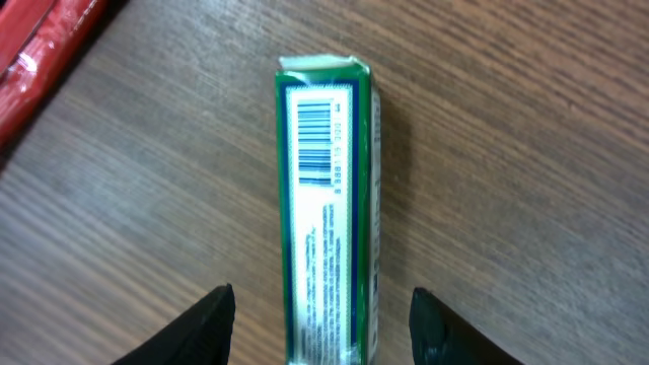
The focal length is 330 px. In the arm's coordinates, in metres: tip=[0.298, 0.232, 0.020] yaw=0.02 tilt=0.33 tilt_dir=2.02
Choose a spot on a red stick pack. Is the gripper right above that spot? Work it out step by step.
Red stick pack: at (37, 41)
Spot straight below the gripper: (320, 302)
Gap right in the image ~ -0.116 m
Gap up in the image ~ 0.083 m
Image right, in the arm's axes = (cos(yaw), sin(yaw)) = (cos(0.02), sin(0.02)) = (1.000, 0.020)
Image up, in the arm's axes = (-sin(yaw), cos(yaw)) = (-0.020, 1.000)
Move = gap right * image right + gap up * image up = -0.116 * (1.000, 0.020) + 0.083 * (-0.020, 1.000) = (-0.118, 0.081) m
Goal = tip + move = (0.298, 0.232) + (-0.118, 0.081) = (0.180, 0.313) m
Length of the move = sqrt((-0.118)**2 + 0.081**2) = 0.143 m
Lined up (within 0.02 m)? 0.143 >= 0.02, so no
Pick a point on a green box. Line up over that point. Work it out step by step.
Green box: at (325, 223)
Spot straight below the gripper: (320, 302)
Gap right in the image ~ 0.001 m
Gap up in the image ~ 0.024 m
Image right, in the arm's axes = (cos(yaw), sin(yaw)) = (cos(0.02), sin(0.02)) = (1.000, 0.020)
Image up, in the arm's axes = (-sin(yaw), cos(yaw)) = (-0.020, 1.000)
Move = gap right * image right + gap up * image up = 0.001 * (1.000, 0.020) + 0.024 * (-0.020, 1.000) = (0.001, 0.024) m
Goal = tip + move = (0.298, 0.232) + (0.001, 0.024) = (0.299, 0.256) m
Length of the move = sqrt(0.001**2 + 0.024**2) = 0.024 m
Lined up already (within 0.02 m)? 0.024 >= 0.02, so no
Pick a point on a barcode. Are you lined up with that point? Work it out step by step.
Barcode: at (316, 142)
Spot straight below the gripper: (320, 302)
Gap right in the image ~ -0.001 m
Gap up in the image ~ 0.046 m
Image right, in the arm's axes = (cos(yaw), sin(yaw)) = (cos(0.02), sin(0.02)) = (1.000, 0.020)
Image up, in the arm's axes = (-sin(yaw), cos(yaw)) = (-0.020, 1.000)
Move = gap right * image right + gap up * image up = -0.001 * (1.000, 0.020) + 0.046 * (-0.020, 1.000) = (-0.002, 0.046) m
Goal = tip + move = (0.298, 0.232) + (-0.002, 0.046) = (0.296, 0.278) m
Length of the move = sqrt((-0.002)**2 + 0.046**2) = 0.046 m
Lined up (within 0.02 m)? 0.046 >= 0.02, so no
